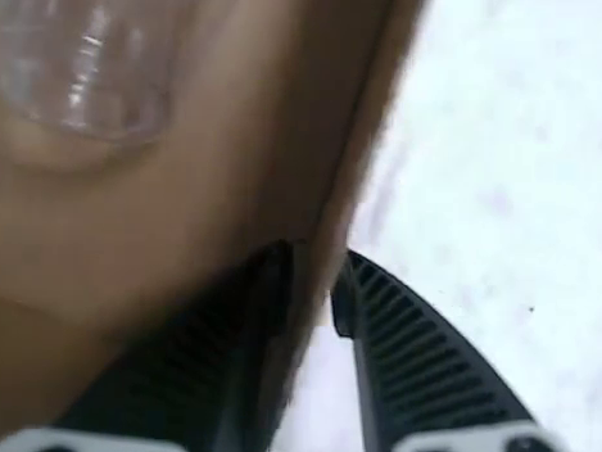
Operator: camera to the spot at 304,420 distance pls
In centimeters, please.
Robot: 15.9
Operator: depth from camera for the spot at 398,329
In centimeters, please.
Robot: 10.8
Operator: Is the spot at 594,238 nearer the camera than the spot at 528,425, or is it the reverse?
Robot: spot at 528,425
Operator: Estimate the real-world distance between the spot at 398,329 and the spot at 190,247. In centimeters, please.
Robot: 7.4
Operator: what is distance between the spot at 145,66 and the spot at 153,122
In centimeters, please.
Robot: 1.4
